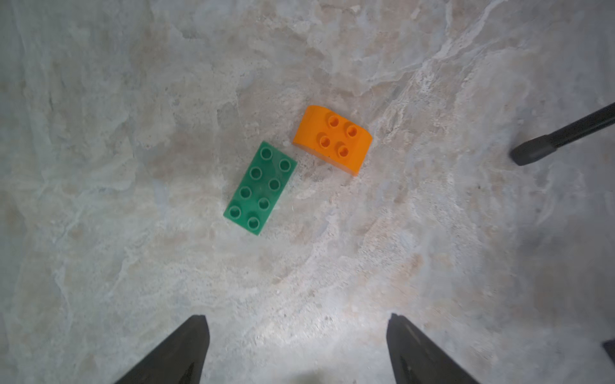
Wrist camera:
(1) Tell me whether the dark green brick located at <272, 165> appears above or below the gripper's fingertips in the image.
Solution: Above.
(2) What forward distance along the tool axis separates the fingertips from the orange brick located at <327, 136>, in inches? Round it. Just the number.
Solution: 4
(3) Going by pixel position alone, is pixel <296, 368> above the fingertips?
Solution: No.
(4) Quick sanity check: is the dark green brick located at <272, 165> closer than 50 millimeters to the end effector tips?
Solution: No.
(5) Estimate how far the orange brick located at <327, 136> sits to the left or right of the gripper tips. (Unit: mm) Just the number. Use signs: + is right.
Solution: 22
